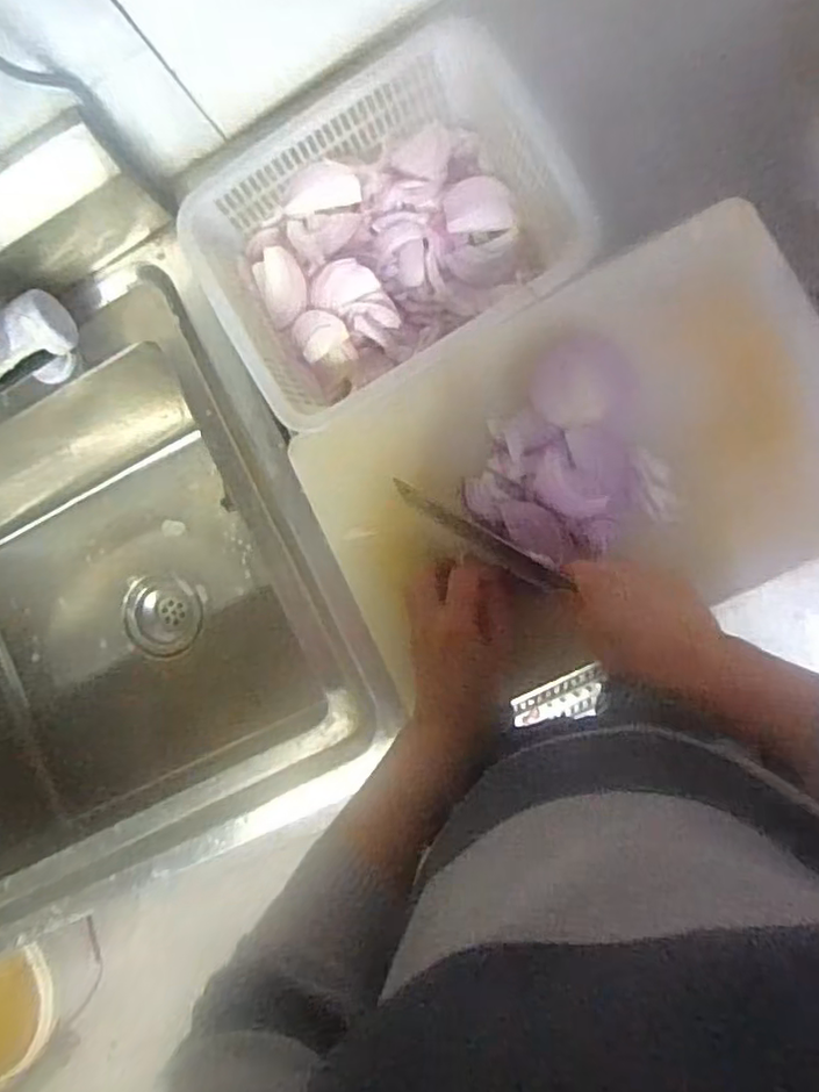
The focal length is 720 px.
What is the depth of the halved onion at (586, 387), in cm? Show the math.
Edges: (528, 386), (632, 386)
Physical span ~ 8.6 cm
Span in pixels = 632 - 528 = 104 px
Depth = focal length * physical span / span in pixels = 720 * 8.6 / 104 = 59.5 cm
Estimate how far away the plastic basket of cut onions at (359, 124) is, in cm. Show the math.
Edges: (218, 321), (551, 124)
Physical span ~ 34.1 cm
Span in pixels = sqrt((551 - 218)**2 + (321 - 124)**2) = 387 px
Depth = focal length * physical span / span in pixels = 720 * 34.1 / 387 = 63.4 cm
